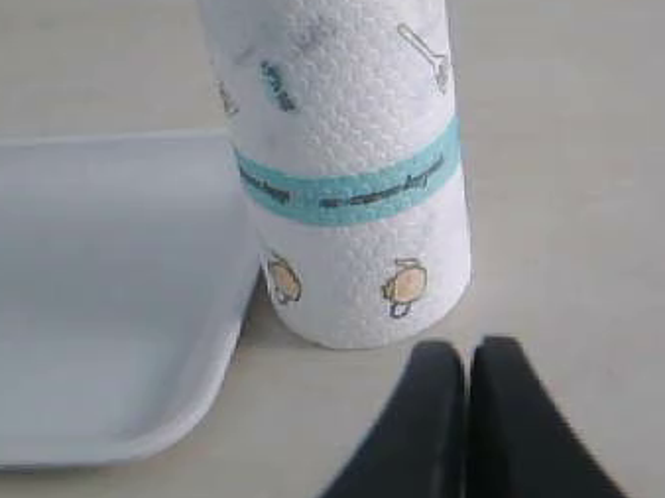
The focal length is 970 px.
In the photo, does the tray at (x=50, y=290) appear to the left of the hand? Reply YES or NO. YES
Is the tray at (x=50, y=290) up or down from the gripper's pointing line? down
